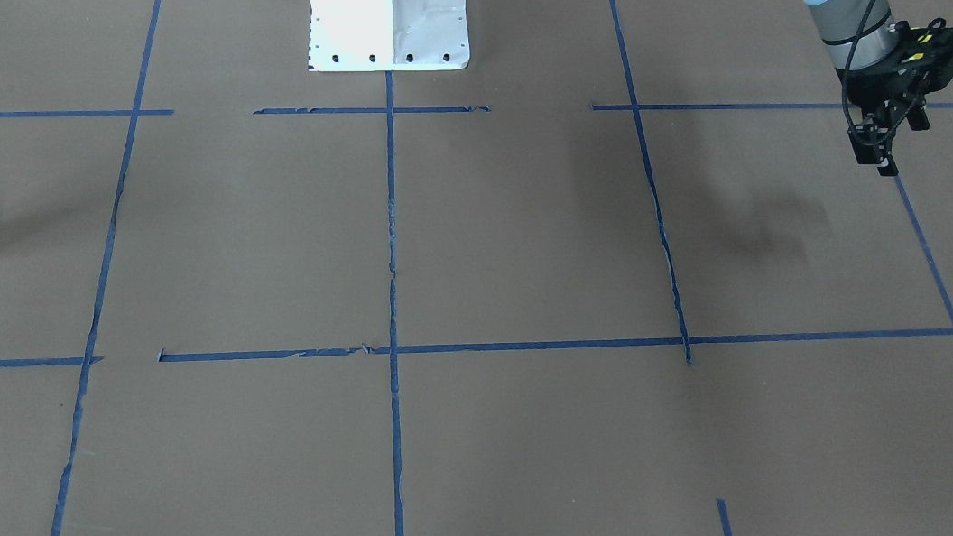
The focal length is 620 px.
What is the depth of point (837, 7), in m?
0.73
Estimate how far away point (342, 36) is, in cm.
103.8
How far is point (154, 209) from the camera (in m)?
0.91
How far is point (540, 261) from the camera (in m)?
0.90
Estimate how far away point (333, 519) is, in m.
0.75
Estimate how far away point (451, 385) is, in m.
0.82
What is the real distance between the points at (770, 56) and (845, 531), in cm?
76.5
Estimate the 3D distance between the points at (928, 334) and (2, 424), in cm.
124.5
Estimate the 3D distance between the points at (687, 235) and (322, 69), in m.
0.63
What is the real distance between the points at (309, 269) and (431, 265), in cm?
17.3
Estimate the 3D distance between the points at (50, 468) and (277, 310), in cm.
32.6
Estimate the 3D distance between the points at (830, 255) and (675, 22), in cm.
48.8
